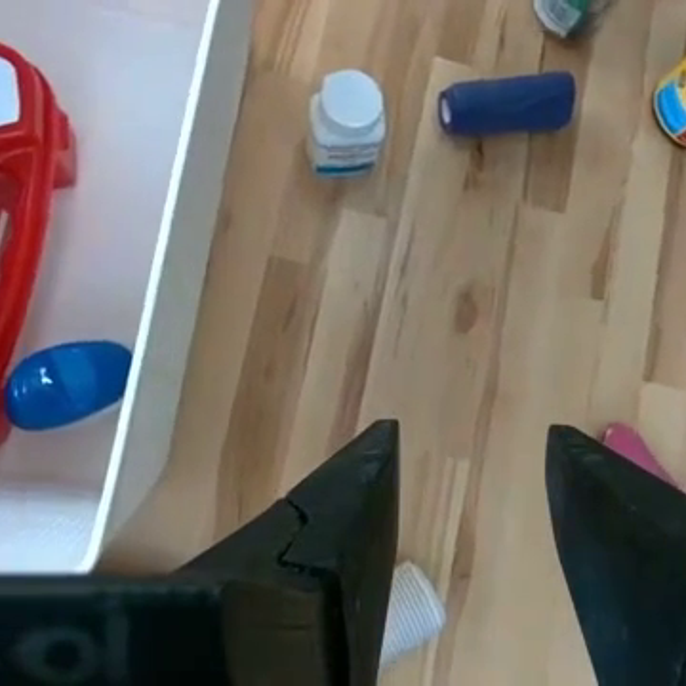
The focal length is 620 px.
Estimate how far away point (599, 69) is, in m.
0.529
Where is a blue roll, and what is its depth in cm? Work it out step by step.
Location: (523, 103)
Edges: (438, 111), (575, 99)
Apparent size = sqrt((575 - 438)^2 + (111 - 99)^2) = 138 px
Physical size: about 10.9 cm
Depth = focal length * physical size / apparent size = 620 * 10.9 / 138 = 49.0 cm
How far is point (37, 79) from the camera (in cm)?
35.0
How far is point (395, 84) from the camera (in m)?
0.485
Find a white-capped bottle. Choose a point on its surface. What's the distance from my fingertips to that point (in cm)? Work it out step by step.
Where the fingertips would meet: at (484, 455), depth: about 11.0 cm
White-capped bottle: at (349, 103), depth: about 38.8 cm
Ahead = object depth - fingertip depth = 38.8 - 11.0 = 27.8 cm
Right of the fingertips: about -5.9 cm
Down from the fingertips: about -17.3 cm
Distance = sqrt(ahead^2 + right^2 + down^2) = sqrt(27.8^2 + (-5.9)^2 + (-17.3)^2) = 33.3 cm
